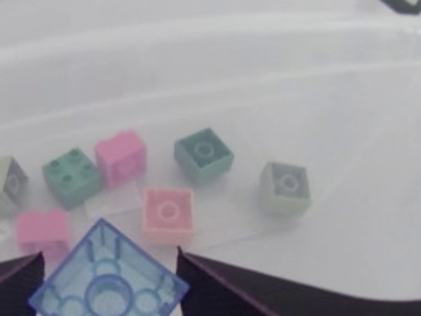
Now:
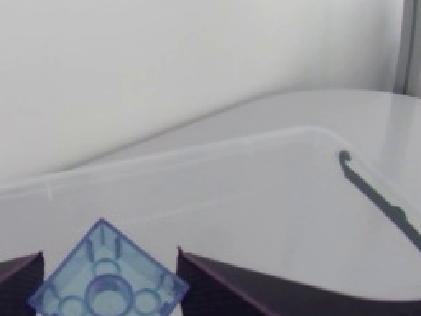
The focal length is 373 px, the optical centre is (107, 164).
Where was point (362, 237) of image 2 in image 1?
[326, 3]
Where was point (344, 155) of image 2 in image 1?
out of view
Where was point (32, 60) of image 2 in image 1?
out of view
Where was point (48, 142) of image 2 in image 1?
out of view
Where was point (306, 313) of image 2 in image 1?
on the gripper
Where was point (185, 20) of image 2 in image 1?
out of view
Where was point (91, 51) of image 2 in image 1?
out of view
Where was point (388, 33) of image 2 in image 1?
out of view
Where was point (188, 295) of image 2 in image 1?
on the gripper
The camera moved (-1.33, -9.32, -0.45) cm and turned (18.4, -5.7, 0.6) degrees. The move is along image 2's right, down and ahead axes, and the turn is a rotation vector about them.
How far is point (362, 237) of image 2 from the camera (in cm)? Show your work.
Match in image 1: (326, 3)
Lens distortion: too large to triangulate
Depth by eye ≈ 21.4 cm
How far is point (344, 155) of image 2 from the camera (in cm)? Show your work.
Match in image 1: out of view, so can't triangulate
Depth by eye ≈ 22.9 cm
